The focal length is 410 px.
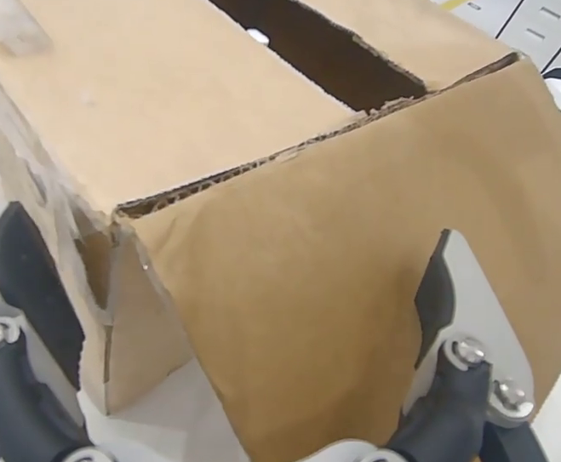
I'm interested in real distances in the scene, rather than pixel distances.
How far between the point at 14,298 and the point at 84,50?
0.090 m

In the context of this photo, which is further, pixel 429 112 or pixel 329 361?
pixel 429 112

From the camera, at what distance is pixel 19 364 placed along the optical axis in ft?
0.242

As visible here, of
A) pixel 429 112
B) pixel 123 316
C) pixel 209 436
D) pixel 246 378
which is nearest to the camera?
pixel 246 378

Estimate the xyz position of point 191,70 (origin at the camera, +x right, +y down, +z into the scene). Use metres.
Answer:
(-0.031, -0.058, 0.141)

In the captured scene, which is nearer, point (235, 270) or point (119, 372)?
point (235, 270)

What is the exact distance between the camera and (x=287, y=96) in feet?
0.483

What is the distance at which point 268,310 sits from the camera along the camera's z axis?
4.20 inches

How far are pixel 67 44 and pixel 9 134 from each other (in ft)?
0.123

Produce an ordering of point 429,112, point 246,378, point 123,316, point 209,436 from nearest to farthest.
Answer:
1. point 246,378
2. point 123,316
3. point 429,112
4. point 209,436

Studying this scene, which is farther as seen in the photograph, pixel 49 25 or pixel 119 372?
pixel 119 372

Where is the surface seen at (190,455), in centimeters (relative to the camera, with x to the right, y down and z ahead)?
(-4.7, 11.7, 21.1)

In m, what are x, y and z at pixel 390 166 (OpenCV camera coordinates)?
(0.038, -0.022, 0.144)

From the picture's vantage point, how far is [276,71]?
0.156 m

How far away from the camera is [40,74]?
0.377ft

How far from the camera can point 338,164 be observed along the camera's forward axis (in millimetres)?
131

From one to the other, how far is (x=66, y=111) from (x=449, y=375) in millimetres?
117

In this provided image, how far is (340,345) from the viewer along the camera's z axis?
0.384 feet

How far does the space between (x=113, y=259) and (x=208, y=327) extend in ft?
0.098

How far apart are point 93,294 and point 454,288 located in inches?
3.89

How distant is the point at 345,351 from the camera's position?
117 mm

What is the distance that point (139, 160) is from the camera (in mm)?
107

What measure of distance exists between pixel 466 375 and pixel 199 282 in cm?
5.9
